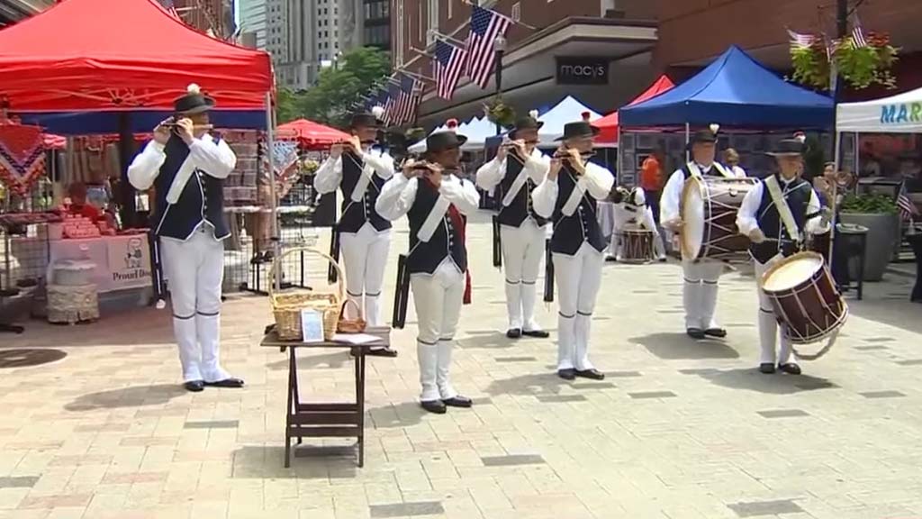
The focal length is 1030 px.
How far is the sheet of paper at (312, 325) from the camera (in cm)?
566.4
